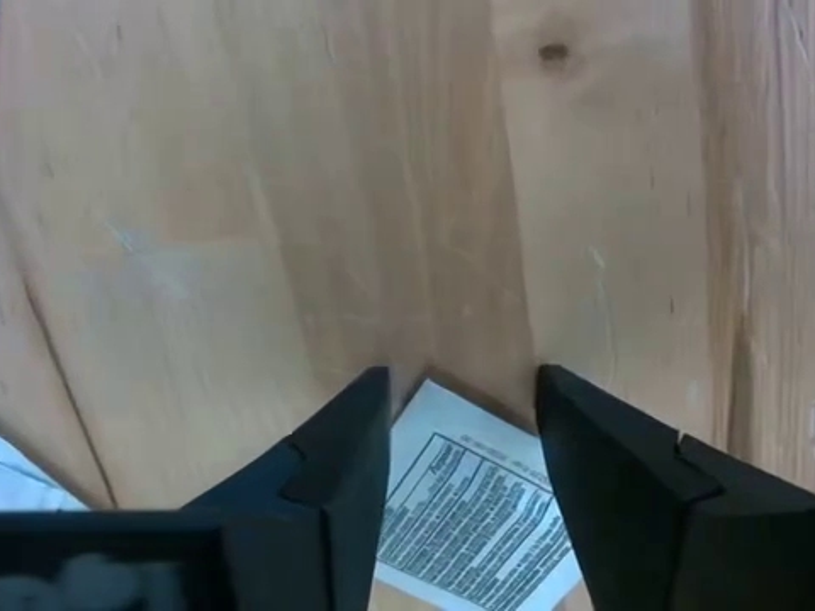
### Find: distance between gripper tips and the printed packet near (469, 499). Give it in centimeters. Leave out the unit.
2.2

